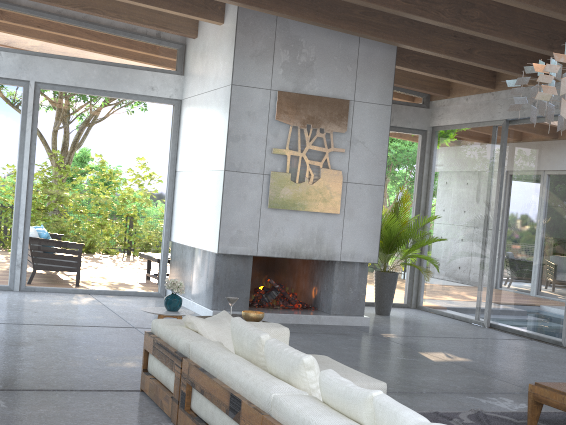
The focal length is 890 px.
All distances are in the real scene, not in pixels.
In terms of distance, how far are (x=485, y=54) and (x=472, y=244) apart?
2.84m

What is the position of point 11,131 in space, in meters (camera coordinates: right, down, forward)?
(-3.45, -1.03, 11.19)

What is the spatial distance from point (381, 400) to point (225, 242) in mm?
6745

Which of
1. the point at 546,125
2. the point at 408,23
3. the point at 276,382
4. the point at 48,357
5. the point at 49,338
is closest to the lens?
the point at 276,382

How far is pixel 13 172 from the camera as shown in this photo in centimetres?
1122

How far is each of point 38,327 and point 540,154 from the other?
643 cm

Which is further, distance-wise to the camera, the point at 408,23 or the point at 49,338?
the point at 408,23

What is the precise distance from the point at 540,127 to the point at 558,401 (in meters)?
6.21

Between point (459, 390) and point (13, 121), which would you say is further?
point (13, 121)

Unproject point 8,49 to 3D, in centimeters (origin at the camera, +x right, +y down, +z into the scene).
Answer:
(-345, -205, 1110)

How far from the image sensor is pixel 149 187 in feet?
39.0

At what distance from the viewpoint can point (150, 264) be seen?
11.9m

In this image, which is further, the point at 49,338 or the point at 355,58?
the point at 355,58

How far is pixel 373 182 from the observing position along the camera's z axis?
422 inches

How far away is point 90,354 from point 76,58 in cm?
530

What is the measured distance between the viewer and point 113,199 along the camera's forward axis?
1171cm

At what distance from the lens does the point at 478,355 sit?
9174 millimetres

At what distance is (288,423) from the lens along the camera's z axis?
148 inches

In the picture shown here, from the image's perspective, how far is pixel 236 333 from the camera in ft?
16.4

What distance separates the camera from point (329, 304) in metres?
10.8

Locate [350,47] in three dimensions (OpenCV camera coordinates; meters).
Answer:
(0.79, -1.94, 10.54)

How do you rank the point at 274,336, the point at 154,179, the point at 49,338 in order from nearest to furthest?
1. the point at 274,336
2. the point at 49,338
3. the point at 154,179

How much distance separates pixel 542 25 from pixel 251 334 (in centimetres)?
598
